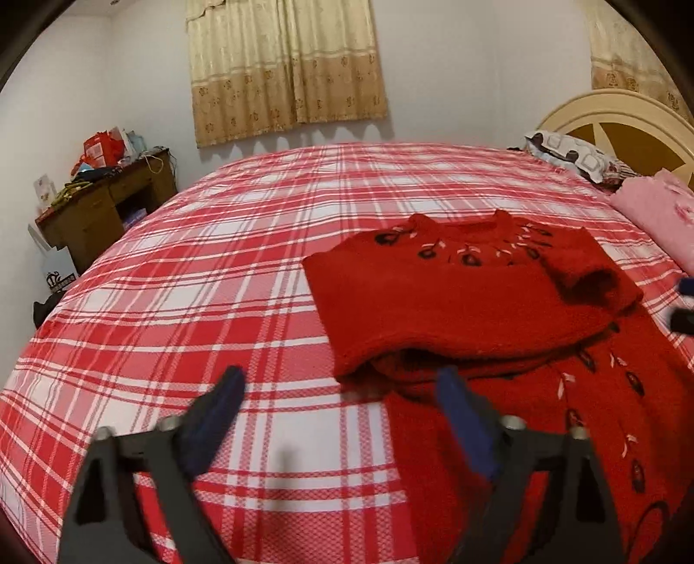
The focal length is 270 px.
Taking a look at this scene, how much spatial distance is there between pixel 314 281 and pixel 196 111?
1939 millimetres

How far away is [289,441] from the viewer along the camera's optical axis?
5.02 inches

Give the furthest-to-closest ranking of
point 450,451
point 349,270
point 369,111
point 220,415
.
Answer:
point 369,111 → point 349,270 → point 450,451 → point 220,415

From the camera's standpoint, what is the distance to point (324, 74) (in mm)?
1247

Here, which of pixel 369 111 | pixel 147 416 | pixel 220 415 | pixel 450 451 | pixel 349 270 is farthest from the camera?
pixel 369 111

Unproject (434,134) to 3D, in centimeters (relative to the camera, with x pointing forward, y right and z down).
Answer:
(152.2, 66.6, -112.7)

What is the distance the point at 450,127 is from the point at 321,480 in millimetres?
2030

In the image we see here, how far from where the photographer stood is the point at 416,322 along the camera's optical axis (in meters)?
0.149

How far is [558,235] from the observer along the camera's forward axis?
256 millimetres

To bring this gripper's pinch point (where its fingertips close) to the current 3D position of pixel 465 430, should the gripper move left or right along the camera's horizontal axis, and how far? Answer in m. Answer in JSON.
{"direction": "right", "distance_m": 0.043}

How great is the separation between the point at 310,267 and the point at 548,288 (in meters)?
0.217

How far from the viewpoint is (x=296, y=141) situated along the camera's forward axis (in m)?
1.565

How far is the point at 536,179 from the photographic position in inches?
19.73

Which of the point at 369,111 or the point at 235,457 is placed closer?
the point at 235,457

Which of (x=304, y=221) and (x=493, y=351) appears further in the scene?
(x=304, y=221)

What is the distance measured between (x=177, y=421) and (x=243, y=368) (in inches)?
4.14

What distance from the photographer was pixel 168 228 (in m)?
0.391

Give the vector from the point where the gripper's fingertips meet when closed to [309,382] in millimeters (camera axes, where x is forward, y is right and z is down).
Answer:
(26, -18, 19)

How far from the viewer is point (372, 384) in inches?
5.94

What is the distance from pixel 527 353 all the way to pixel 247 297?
224 mm

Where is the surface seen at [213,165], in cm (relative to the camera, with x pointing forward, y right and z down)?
(162.6, -92.2, -95.9)

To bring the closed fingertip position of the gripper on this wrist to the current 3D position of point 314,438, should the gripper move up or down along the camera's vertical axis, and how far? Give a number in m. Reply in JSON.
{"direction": "down", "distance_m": 0.042}

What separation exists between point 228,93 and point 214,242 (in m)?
1.691

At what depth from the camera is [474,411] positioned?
0.242ft

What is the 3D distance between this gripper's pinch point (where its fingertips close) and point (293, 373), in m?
0.047

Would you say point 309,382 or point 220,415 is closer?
point 220,415

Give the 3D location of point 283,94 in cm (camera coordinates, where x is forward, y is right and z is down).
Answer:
(129.9, -35.5, -127.3)
